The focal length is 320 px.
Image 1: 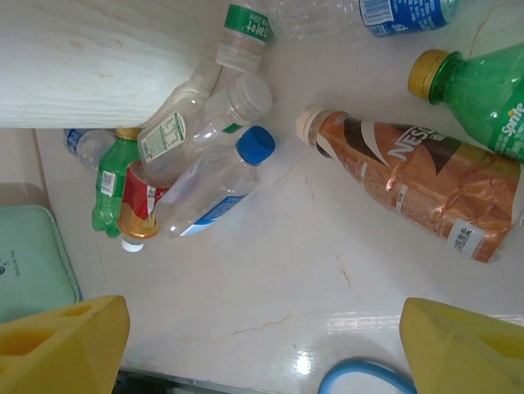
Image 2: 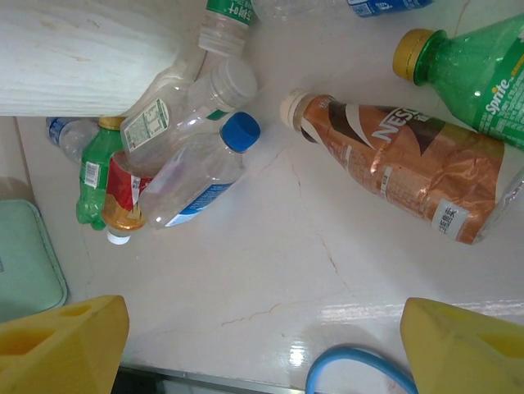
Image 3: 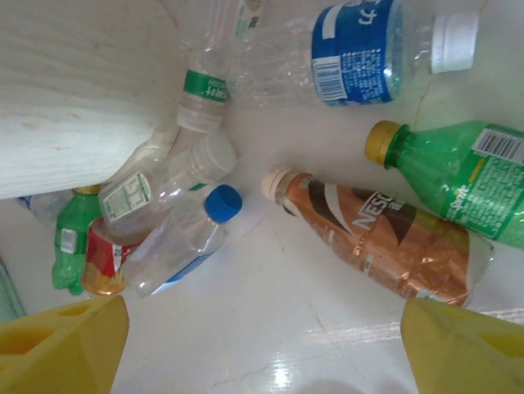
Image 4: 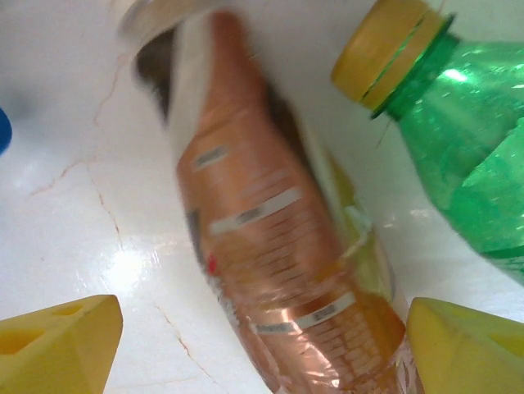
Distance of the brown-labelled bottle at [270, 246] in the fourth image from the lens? 0.084 meters.
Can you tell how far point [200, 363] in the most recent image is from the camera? 0.179 meters.
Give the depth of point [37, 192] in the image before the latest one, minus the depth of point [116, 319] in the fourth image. 0.204 meters.
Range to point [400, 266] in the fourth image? 0.137 meters.
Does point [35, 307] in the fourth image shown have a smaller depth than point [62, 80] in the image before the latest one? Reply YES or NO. YES.
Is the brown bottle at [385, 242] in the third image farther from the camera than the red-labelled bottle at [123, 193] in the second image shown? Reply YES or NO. NO.
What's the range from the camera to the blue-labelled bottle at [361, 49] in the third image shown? 0.184 meters.
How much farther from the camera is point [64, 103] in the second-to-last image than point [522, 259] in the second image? 0.038 meters.
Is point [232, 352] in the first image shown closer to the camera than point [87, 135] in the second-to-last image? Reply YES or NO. NO.
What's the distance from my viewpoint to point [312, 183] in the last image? 0.087 meters.
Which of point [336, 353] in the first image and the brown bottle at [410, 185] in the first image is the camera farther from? Point [336, 353] in the first image.
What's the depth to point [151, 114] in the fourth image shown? 0.127 meters.
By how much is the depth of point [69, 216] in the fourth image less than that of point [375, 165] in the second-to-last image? 0.094 meters.
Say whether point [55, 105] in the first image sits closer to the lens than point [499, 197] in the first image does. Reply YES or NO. NO.
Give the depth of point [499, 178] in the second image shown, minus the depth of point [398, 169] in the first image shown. -0.037 meters.
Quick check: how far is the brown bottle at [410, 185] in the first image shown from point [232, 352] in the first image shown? 0.300 meters.
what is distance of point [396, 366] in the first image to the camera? 0.258 meters.
